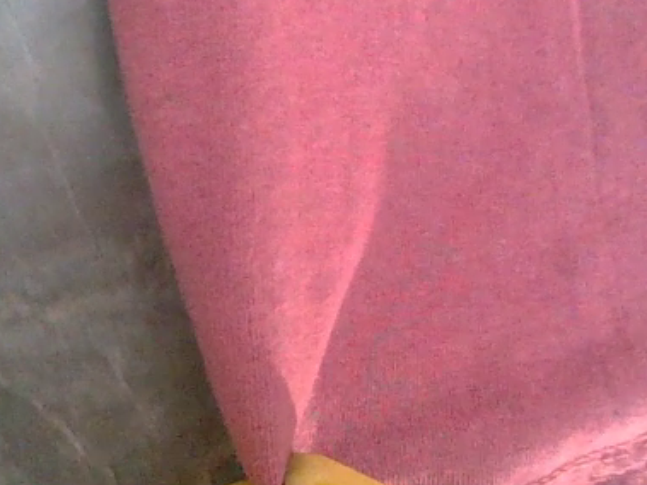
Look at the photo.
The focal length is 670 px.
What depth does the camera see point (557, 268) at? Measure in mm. 110mm.
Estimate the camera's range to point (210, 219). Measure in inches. It's about 3.3in away.
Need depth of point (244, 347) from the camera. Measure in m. It's about 0.084m away.
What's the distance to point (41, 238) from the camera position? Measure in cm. Roughly 8.6cm.
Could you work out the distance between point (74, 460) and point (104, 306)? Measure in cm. About 2.2cm, straight-line.
